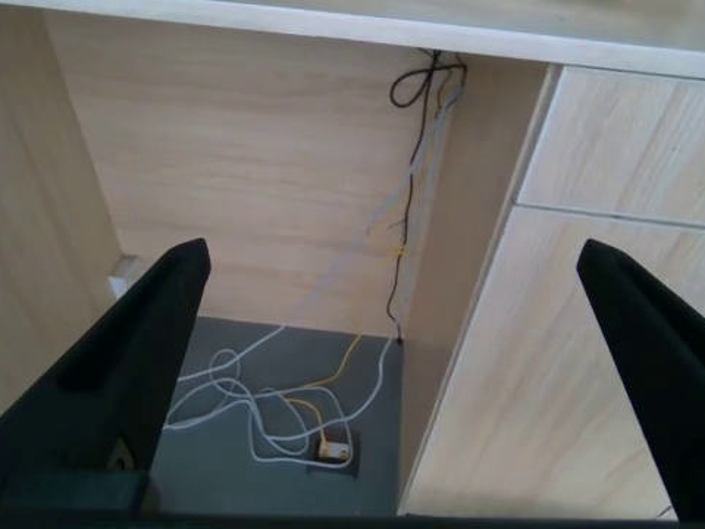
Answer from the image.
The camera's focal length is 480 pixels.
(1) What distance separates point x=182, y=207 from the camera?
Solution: Roughly 114.6 cm from the viewpoint.
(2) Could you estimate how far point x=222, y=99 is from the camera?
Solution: Looks like 96.2 cm.
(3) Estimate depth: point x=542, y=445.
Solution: It's roughly 75.4 cm from the lens.
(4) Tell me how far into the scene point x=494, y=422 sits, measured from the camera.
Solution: About 72.7 cm.
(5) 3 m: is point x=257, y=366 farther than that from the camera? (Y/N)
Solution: N
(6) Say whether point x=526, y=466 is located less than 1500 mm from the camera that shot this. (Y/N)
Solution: Y
